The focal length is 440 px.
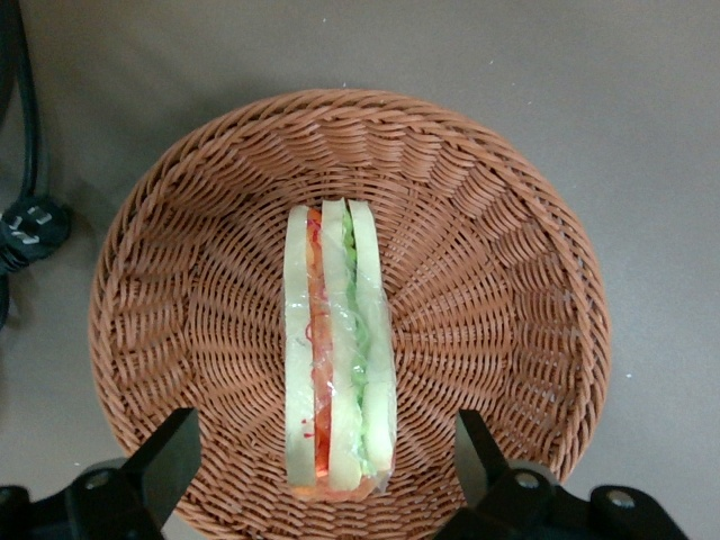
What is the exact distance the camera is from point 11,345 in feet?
1.038

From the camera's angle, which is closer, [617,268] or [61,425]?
[617,268]

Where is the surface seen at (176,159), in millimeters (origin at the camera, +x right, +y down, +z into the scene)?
(-98, -61, 228)

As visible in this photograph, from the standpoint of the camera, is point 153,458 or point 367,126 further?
point 367,126

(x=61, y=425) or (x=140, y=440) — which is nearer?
(x=140, y=440)

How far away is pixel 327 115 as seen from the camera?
217 millimetres

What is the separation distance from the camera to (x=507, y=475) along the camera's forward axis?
0.349 ft

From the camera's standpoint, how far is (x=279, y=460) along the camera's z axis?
30.7 centimetres

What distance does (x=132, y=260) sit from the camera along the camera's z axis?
246mm

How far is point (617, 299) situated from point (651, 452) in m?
0.117

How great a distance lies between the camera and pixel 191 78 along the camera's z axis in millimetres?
272

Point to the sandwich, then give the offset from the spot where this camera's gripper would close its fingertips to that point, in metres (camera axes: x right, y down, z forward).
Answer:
(339, 342), offset (0.001, -0.022, 0.037)

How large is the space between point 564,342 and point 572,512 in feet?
0.526

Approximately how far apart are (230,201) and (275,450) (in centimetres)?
17.3

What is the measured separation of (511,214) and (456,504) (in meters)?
0.187

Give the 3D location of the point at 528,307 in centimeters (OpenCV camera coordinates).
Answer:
(10.1, 1.9, 26.6)

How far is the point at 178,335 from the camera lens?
29.0 centimetres

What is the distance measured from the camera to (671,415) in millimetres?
301

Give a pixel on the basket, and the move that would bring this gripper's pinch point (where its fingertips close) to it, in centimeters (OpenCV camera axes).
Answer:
(204, 314), offset (-9.3, -2.7, 12.5)
